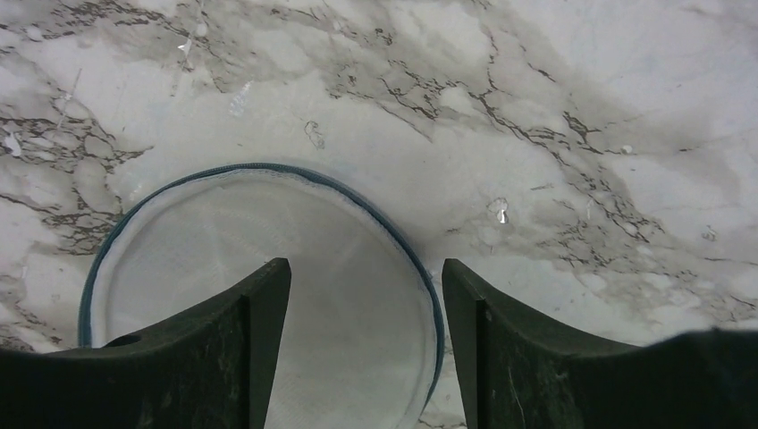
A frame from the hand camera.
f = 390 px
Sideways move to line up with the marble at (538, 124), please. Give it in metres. right 0.073 metres
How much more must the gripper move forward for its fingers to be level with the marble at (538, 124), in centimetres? 5.2 centimetres
